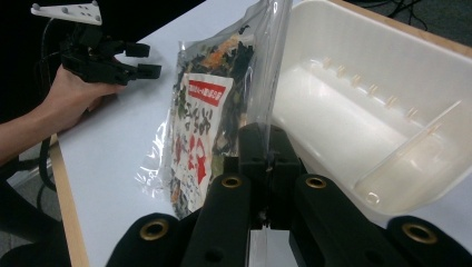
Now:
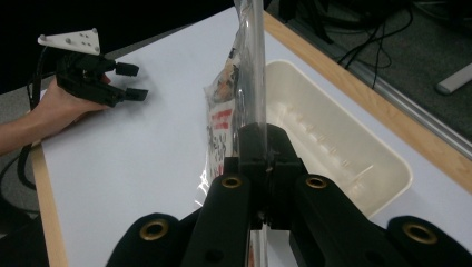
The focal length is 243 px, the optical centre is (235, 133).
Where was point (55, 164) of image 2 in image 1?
[71, 157]
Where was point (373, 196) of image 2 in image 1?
[461, 147]
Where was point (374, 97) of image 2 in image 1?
[430, 39]
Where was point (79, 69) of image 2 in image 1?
[83, 46]
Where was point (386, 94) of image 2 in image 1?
hidden
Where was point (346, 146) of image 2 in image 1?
[411, 88]
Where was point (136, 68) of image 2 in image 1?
[147, 47]
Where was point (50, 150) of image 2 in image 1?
[67, 145]
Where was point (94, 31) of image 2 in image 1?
[94, 4]
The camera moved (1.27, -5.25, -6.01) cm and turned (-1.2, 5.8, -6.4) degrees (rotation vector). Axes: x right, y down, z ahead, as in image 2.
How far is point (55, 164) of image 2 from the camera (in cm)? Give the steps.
Match in image 1: (71, 157)
Lens distortion: small
Without the rotation = (71, 157) rotated by (1.2, -5.8, 6.4) degrees = (31, 132)
Shift in y = 132 − 164 = -32 px
Pixels from centre = 132 − 133 = -1 px
Depth = (focal length × move down − pixels from centre × move ahead) ÷ shift = (243 × (-5.25) − (-1) × (-6.01)) ÷ (-32) = (-1275.75 − 6.01) ÷ (-32) = -1281.76 ÷ (-32) = 40.1 cm
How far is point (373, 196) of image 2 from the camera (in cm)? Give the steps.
Match in image 1: (461, 147)
Lens distortion: small
Without the rotation = (461, 147) rotated by (1.2, -5.8, 6.4) degrees = (416, 163)
Shift in x = 416 − 373 = 43 px
Pixels from centre = 416 − 235 = 181 px
Depth = (focal length × move right − pixels from centre × move ahead) ÷ shift = (243 × 1.27 − 181 × (-6.01)) ÷ 43 = (308.61 − (-1087.81)) ÷ 43 = 1396.42 ÷ 43 = 32.5 cm
